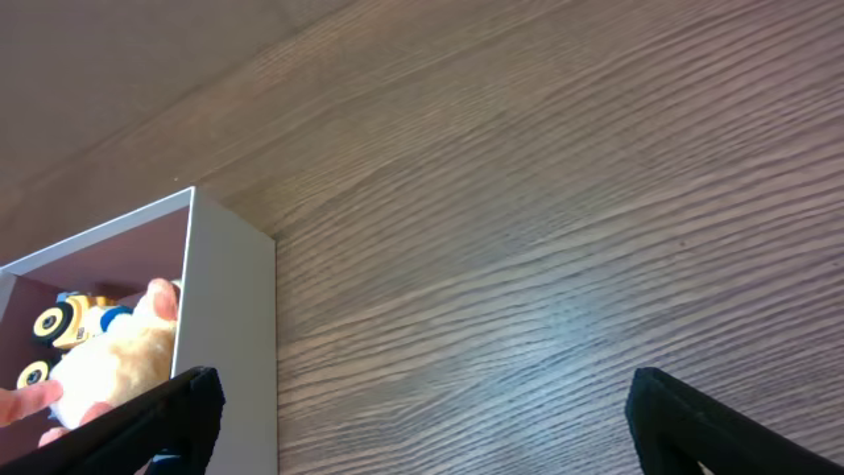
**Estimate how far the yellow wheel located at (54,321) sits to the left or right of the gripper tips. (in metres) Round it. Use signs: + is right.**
-0.28

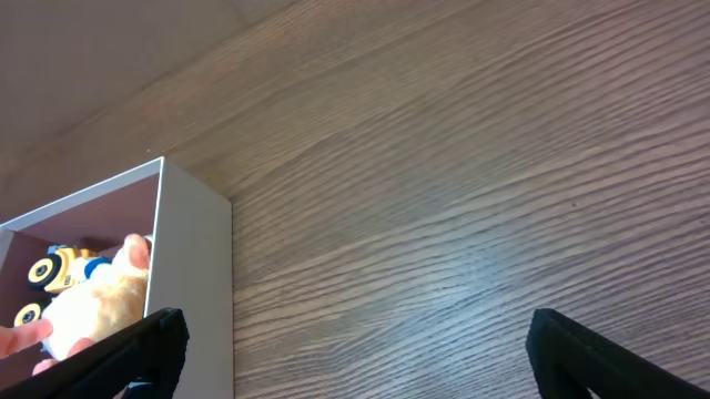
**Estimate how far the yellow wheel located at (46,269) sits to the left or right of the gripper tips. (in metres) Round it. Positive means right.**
-0.29

